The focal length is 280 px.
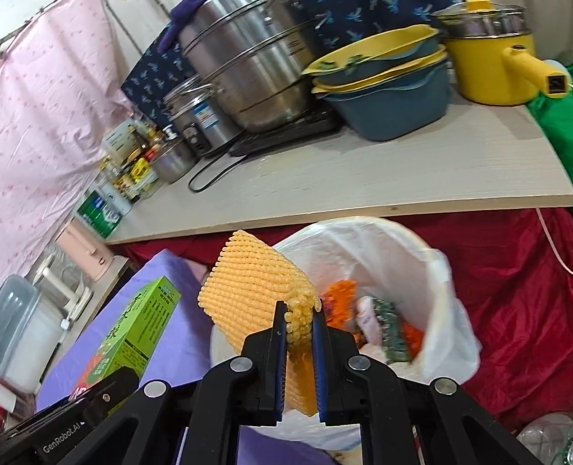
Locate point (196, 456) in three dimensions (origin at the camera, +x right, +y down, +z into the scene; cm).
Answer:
(-1.9, 4.6, 4.2)

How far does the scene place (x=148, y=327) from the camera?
0.661 feet

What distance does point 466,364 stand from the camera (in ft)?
0.603

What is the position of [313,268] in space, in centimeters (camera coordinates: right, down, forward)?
(3.7, 5.0, 38.3)

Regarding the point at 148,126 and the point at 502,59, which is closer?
the point at 502,59

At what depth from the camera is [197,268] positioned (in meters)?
0.700

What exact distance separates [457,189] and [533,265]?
1.106ft

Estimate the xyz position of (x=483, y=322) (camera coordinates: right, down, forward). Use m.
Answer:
(0.461, 0.208, 0.512)

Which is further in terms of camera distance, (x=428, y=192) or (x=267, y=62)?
(x=267, y=62)

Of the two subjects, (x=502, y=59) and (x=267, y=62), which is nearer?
(x=502, y=59)

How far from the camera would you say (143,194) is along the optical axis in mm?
1052

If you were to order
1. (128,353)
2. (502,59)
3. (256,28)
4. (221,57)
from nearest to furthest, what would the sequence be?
(128,353) → (502,59) → (256,28) → (221,57)

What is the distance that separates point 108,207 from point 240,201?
2.808 ft

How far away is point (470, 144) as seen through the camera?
29.6cm

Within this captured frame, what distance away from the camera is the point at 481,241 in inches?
15.24

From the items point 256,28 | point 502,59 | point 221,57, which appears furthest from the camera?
point 221,57

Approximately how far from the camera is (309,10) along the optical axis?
0.630 meters

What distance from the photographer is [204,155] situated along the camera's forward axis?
33.56 inches

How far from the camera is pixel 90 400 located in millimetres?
105

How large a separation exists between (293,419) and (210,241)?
566 mm

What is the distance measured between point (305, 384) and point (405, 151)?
34.1 centimetres

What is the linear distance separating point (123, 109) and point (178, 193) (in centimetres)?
82.5

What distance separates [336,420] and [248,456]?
0.231 metres
